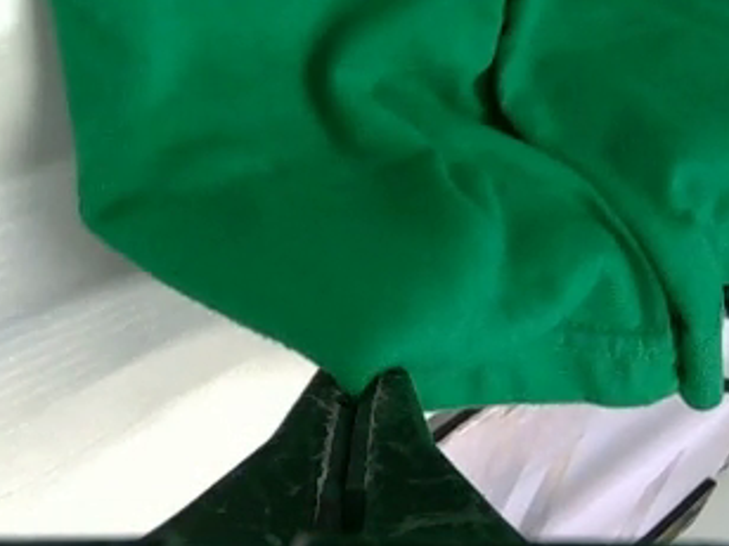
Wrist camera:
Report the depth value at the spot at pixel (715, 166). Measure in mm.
Approx. 206 mm
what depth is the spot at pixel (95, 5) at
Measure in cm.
Approx. 14.7 cm
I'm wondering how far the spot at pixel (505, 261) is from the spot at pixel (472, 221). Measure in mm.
Approx. 11 mm
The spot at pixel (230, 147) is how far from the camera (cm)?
Approx. 17.8 cm
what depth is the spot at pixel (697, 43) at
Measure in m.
Approx. 0.224 m
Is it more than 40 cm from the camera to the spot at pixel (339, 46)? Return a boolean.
False
